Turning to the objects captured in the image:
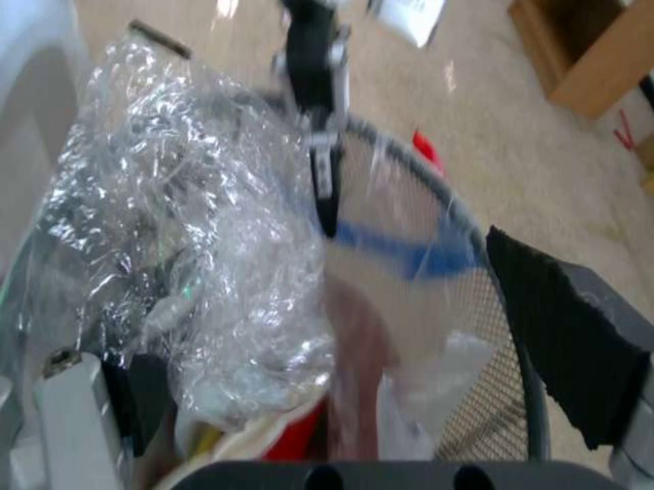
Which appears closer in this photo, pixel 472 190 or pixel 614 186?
pixel 472 190

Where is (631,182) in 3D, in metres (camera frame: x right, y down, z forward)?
(1.161, -0.185, 1.246)

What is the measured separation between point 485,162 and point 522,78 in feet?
1.71

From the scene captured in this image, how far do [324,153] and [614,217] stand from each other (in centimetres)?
128.3

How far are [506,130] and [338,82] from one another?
39.78 inches

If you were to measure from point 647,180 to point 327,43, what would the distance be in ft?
5.53

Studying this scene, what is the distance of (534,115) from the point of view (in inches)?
44.59

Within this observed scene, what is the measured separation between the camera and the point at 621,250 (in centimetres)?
101.7

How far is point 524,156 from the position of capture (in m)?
1.00

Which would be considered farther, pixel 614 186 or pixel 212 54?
pixel 614 186

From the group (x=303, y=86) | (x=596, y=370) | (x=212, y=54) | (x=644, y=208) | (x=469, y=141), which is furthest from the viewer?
(x=644, y=208)

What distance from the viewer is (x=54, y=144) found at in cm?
48.2

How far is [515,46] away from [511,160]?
581 millimetres

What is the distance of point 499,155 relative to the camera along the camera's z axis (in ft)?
3.11

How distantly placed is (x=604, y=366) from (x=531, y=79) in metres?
1.46

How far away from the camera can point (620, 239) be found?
1.04m

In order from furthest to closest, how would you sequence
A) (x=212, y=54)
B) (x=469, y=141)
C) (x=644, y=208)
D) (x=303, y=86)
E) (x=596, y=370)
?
(x=644, y=208), (x=469, y=141), (x=212, y=54), (x=303, y=86), (x=596, y=370)

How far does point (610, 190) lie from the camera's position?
1145mm

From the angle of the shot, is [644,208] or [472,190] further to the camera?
[644,208]

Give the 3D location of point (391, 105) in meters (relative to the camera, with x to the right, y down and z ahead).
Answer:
(0.166, -0.267, 0.832)

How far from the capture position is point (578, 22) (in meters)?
1.32

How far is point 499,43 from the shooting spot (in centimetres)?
125.1

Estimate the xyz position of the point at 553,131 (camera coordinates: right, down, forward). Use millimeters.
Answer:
(797, -304, 1147)
